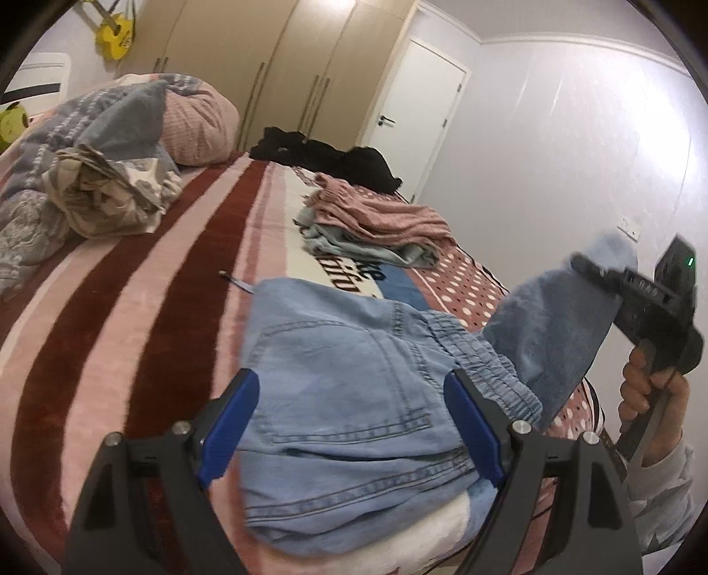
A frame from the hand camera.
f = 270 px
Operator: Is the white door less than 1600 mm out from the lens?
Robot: no
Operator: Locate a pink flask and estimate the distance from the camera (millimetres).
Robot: can't see any pink flask
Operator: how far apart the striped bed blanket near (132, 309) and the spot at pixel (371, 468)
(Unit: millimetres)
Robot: 273 mm
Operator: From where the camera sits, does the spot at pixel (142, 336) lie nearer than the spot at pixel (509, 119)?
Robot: yes
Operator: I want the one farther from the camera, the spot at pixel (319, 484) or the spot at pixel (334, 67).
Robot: the spot at pixel (334, 67)
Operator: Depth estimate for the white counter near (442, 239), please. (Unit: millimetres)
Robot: not in view
